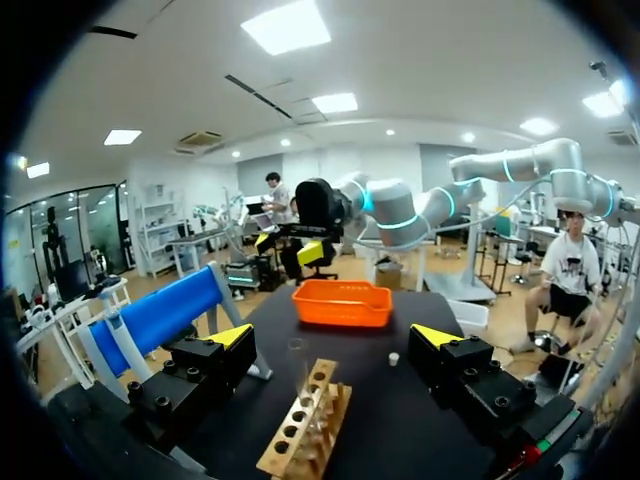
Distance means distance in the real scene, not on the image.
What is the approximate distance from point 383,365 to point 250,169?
21.176ft

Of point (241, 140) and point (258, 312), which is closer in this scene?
point (258, 312)

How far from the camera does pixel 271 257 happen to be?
10.238ft

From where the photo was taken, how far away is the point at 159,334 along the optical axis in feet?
0.694

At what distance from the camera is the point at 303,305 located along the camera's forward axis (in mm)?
615

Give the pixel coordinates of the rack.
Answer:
(305, 430)

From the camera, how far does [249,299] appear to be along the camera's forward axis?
246.5 cm

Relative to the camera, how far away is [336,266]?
11.522 ft

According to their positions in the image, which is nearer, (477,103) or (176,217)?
(477,103)

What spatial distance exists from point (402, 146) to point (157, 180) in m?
5.911

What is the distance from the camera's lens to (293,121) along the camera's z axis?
3350mm

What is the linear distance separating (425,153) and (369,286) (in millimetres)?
5249

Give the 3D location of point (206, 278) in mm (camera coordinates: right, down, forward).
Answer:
(-222, 52, 334)

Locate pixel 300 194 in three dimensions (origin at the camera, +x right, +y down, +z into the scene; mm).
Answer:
(-54, -102, 378)

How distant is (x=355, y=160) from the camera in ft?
16.036

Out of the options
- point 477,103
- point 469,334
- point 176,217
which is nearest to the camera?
point 469,334

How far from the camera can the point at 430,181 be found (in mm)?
4800

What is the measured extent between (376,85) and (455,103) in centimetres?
134.2
